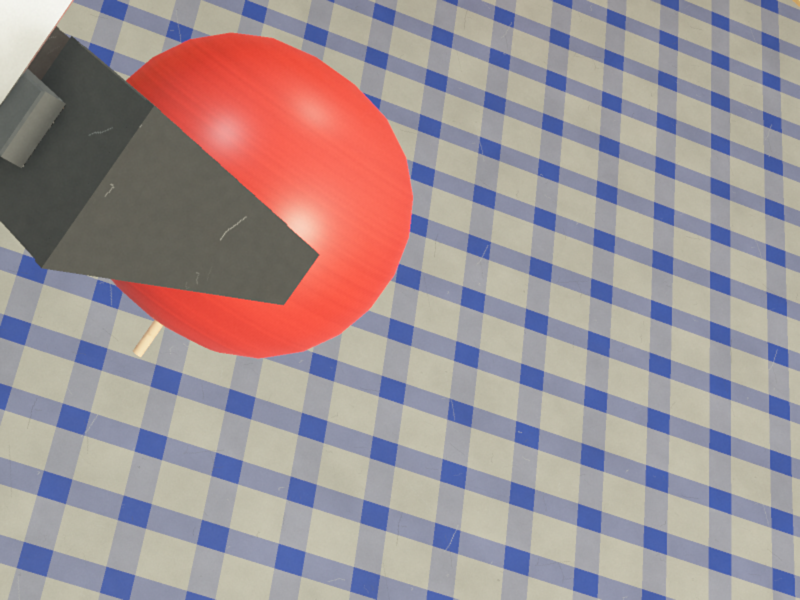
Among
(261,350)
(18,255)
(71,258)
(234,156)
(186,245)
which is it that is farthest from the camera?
(18,255)

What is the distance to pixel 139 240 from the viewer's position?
13.66 inches

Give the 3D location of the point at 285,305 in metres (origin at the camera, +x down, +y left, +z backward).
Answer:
(0.001, 0.026, -0.415)

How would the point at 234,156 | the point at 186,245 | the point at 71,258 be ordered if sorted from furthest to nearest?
the point at 234,156
the point at 186,245
the point at 71,258

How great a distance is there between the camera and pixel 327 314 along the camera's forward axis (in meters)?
0.423

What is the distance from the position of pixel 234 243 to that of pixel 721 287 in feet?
4.435

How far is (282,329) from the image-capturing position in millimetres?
421

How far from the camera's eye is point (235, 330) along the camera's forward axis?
1.376 ft

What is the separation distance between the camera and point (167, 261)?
1.176 feet

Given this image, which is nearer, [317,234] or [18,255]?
[317,234]

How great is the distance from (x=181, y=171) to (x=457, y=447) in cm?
113.0

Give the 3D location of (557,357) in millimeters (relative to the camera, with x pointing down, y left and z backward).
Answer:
(49, -133, -1558)

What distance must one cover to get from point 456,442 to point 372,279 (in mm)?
1046

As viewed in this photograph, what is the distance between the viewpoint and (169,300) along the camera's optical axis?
41.7cm

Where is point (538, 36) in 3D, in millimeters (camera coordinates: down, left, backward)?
(-255, -134, -1786)

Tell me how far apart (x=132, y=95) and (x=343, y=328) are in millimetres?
121

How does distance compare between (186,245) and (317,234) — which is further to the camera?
(317,234)

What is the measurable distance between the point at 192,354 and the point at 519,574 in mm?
302

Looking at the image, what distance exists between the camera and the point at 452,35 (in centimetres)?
173.9

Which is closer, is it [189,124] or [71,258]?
[71,258]

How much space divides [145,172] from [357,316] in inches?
4.41

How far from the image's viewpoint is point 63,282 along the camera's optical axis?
4.612 feet

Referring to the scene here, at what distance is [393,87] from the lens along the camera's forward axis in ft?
5.471
